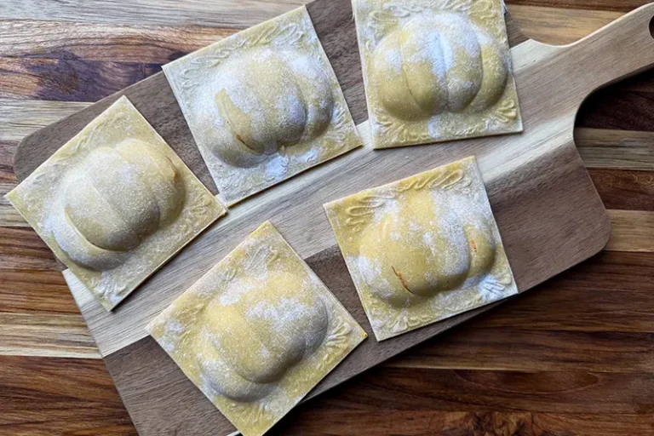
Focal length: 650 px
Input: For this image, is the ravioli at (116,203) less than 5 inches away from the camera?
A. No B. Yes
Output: A
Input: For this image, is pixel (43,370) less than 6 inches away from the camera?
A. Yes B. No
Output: B
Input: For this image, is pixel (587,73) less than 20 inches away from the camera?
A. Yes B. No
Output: A
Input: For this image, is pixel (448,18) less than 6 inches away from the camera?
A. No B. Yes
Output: A
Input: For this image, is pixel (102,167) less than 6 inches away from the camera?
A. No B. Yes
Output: A
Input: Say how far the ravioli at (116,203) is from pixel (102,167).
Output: 1.6 centimetres
